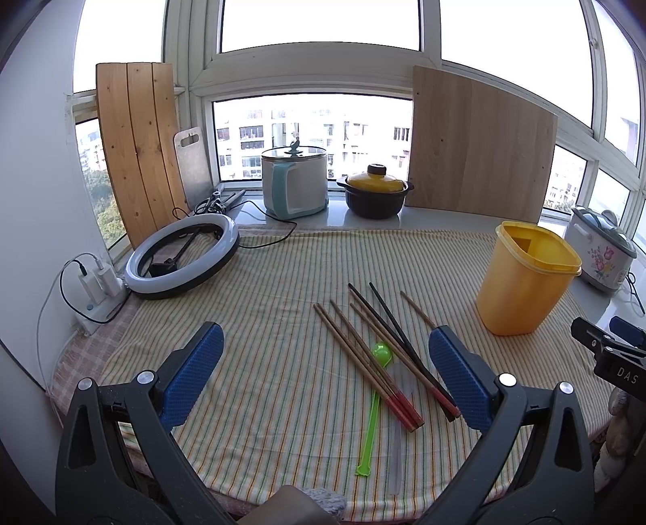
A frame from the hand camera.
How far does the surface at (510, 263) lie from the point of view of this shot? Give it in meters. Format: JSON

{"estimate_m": 0.247}

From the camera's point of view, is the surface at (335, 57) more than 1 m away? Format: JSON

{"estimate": false}

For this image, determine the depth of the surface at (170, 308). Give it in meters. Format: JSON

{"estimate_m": 0.327}

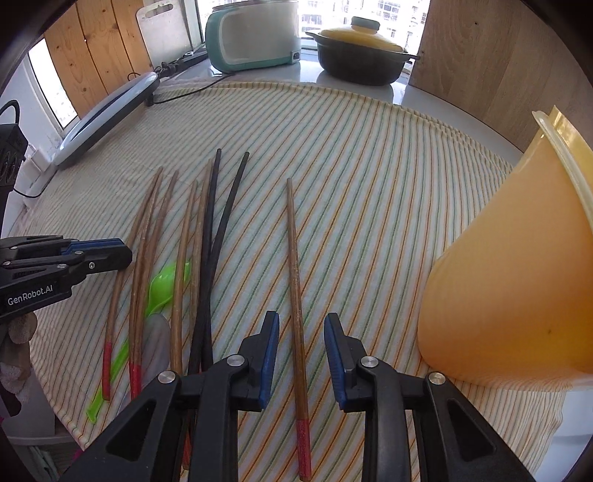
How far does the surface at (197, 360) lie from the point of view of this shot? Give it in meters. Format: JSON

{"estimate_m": 0.118}

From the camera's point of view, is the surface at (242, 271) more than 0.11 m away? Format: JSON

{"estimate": true}

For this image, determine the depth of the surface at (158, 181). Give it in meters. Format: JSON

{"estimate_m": 0.184}

